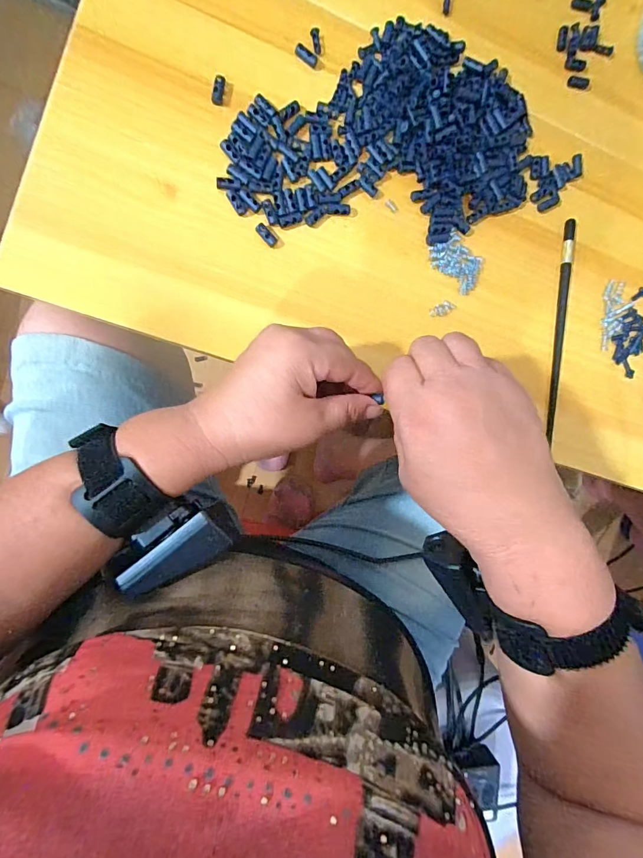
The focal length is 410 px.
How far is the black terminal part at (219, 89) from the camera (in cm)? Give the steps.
Endpoints: (221, 75), (216, 106)
True size ≈ 2.3 cm
Size in the image = √((221 - 216)² + (106 - 75)²) = 31 px
Depth = focal length · true size / size in the image = 410 · 2.3 / 31 = 30.4 cm
